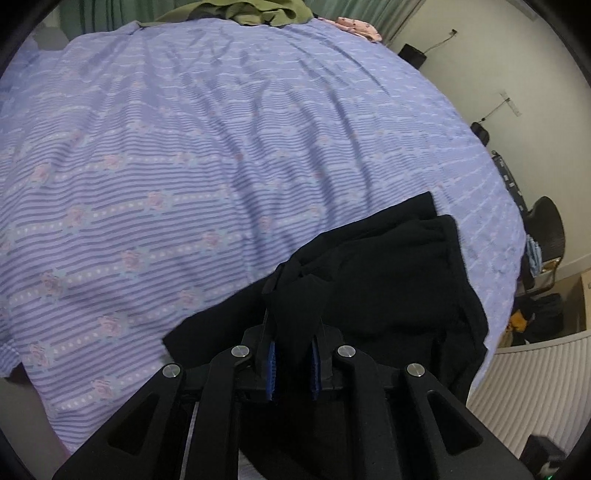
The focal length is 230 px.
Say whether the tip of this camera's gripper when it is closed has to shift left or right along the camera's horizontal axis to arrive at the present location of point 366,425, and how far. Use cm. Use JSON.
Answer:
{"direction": "right", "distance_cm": 1.9}

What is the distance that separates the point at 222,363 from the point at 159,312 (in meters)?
0.161

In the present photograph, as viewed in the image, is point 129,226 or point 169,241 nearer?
point 129,226

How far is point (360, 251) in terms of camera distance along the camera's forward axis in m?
0.180

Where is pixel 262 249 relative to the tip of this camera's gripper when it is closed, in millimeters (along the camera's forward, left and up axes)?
(146, 36, 37)

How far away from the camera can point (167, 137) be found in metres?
0.234

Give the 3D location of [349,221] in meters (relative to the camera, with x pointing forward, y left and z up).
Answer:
(0.336, -0.087, 0.045)

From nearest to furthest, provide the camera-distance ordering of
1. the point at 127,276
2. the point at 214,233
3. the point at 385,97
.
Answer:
1. the point at 127,276
2. the point at 214,233
3. the point at 385,97

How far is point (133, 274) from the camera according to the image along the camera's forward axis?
17.3 centimetres

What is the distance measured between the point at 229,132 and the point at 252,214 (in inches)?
6.11

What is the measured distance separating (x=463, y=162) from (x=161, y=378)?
887 mm

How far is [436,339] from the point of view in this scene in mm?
199

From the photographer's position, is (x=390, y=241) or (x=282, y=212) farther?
(x=282, y=212)

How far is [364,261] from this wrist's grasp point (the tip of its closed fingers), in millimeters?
79

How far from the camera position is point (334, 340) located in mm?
82

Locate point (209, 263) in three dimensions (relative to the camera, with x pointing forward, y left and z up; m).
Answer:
(0.234, 0.090, -0.014)

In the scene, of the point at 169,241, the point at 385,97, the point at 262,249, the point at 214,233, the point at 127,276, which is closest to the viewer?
the point at 127,276

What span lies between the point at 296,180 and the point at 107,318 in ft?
0.968

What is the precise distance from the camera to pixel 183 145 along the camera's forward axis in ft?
0.810

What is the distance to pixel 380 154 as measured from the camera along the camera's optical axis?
0.409m

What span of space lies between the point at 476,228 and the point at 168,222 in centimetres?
68.2

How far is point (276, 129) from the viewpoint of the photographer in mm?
346

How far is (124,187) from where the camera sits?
0.591 feet

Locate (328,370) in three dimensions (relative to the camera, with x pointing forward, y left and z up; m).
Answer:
(0.067, -0.012, -0.039)

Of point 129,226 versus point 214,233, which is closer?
point 129,226

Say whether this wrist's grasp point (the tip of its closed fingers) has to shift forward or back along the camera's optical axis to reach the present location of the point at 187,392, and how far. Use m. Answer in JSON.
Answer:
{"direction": "back", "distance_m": 0.071}

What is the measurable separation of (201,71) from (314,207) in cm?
41.3
